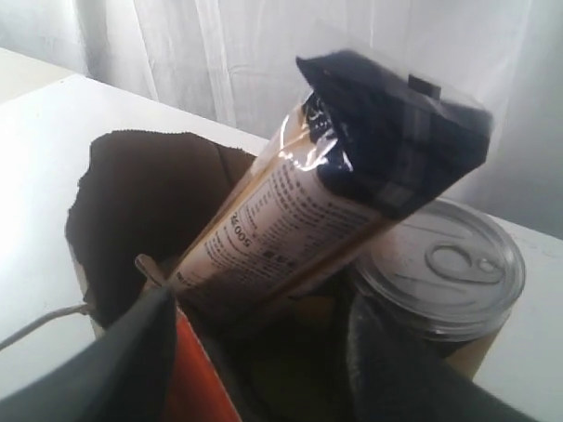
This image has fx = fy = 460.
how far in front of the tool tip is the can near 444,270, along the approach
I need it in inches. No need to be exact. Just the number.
3
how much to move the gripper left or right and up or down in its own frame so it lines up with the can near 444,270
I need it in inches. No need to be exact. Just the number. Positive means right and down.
3, 1
